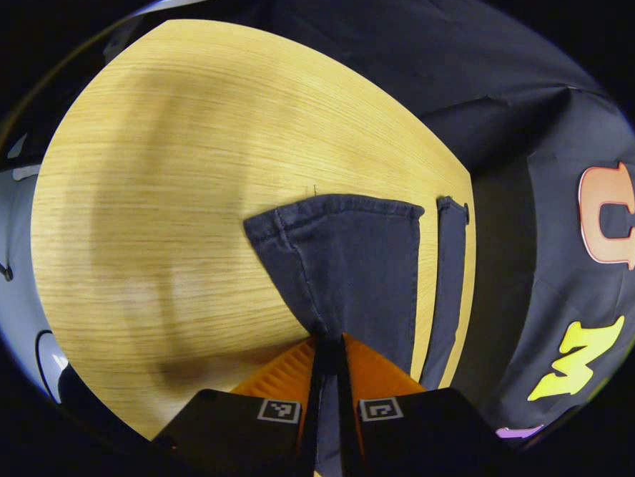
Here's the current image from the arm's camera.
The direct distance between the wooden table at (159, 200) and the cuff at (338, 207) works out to 0.107 meters.
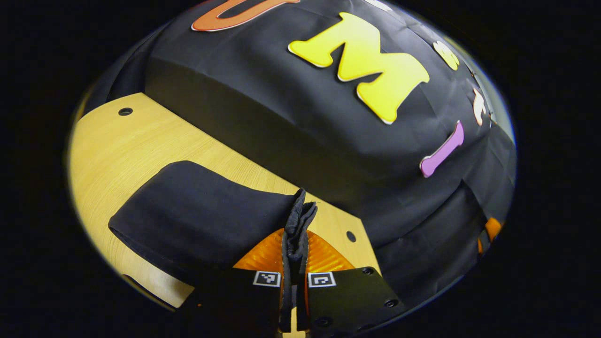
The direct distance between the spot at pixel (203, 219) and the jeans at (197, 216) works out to 0.009 meters.
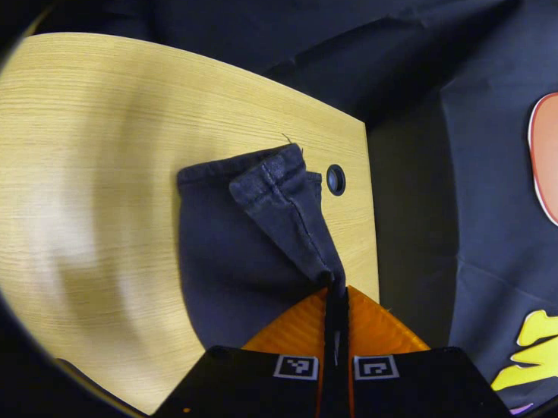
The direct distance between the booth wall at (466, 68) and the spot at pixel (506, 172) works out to 0.220 meters.
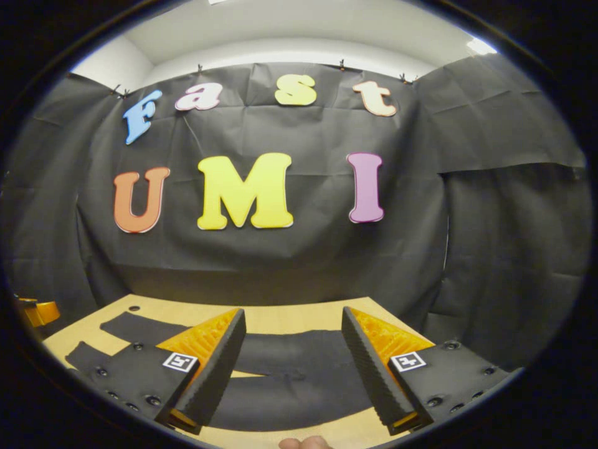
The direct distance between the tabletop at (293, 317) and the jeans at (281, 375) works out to 0.332 meters.
